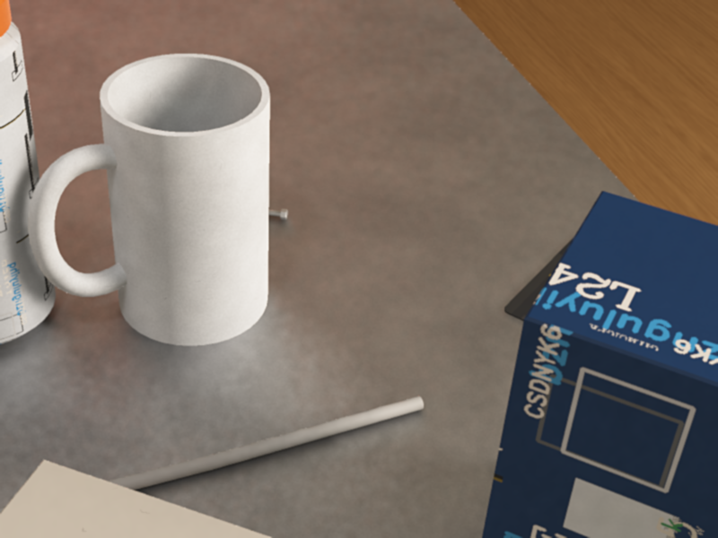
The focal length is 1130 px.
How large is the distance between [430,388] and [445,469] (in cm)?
4.5

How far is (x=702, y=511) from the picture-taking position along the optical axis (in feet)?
1.052

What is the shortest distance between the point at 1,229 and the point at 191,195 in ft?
0.253

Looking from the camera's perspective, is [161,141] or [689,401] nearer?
[689,401]

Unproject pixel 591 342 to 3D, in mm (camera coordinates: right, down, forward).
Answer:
(63, 20, 306)

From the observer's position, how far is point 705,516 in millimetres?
321

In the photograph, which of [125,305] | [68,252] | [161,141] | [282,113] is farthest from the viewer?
[282,113]

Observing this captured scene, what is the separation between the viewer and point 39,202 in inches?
17.34

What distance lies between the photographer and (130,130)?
0.432 meters

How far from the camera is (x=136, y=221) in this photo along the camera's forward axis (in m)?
0.459

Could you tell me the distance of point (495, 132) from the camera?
652 millimetres

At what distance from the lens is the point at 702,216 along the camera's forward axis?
223.7 cm

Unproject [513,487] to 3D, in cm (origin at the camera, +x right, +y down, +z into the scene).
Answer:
(4.8, 6.7, 35.0)

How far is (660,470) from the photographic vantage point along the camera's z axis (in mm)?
319

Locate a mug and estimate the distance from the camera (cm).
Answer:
(174, 198), 44.5 cm

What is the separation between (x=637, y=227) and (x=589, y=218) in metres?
0.015

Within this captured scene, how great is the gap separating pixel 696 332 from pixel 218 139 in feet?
0.664

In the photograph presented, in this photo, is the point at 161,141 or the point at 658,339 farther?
the point at 161,141
